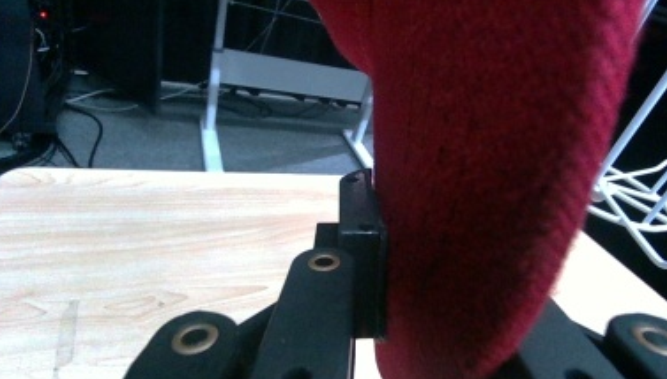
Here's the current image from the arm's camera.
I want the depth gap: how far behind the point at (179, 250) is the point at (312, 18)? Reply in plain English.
Relative to the point at (179, 250), the point at (312, 18) is further back by 137.7 centimetres.
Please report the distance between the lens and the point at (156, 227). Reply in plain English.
The range from the camera to the point at (156, 227) is 39.0 centimetres.
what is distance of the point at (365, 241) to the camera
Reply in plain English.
The depth of the point at (365, 241) is 8.3 centimetres.
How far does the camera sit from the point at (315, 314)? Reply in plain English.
The z-distance from the camera to the point at (315, 314) is 6.1 centimetres.
